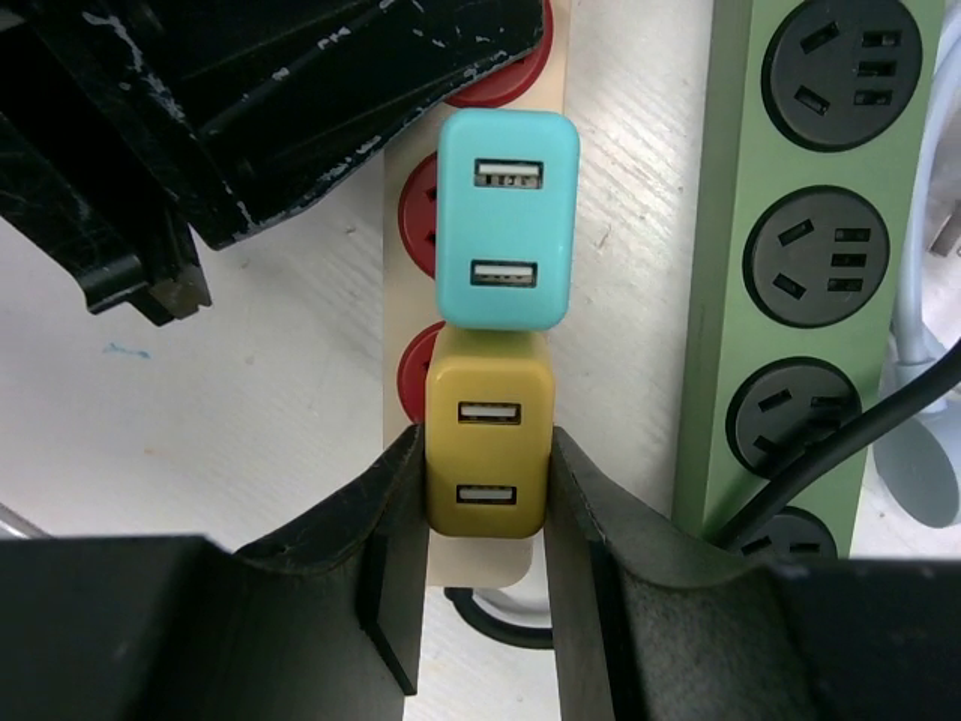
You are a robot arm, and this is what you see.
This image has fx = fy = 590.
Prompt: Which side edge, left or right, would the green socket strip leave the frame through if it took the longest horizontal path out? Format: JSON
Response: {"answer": "left"}

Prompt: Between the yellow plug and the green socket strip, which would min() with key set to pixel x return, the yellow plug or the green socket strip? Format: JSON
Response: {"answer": "the yellow plug"}

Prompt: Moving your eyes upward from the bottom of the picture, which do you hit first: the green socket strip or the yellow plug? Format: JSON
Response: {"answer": "the yellow plug"}

